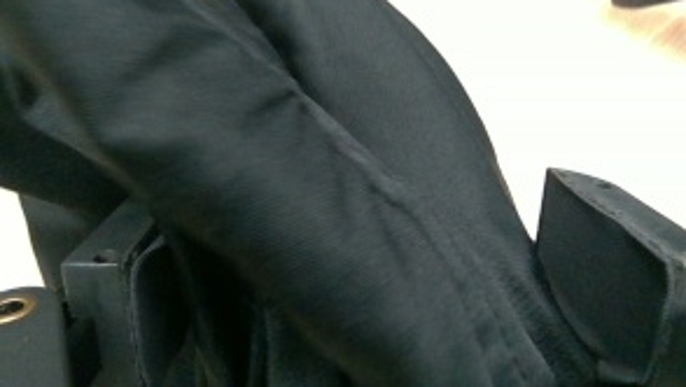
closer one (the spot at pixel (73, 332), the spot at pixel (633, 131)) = The spot at pixel (73, 332)
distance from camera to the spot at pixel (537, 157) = 0.226 m
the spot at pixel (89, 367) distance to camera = 0.064 m
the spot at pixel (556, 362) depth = 0.082 m
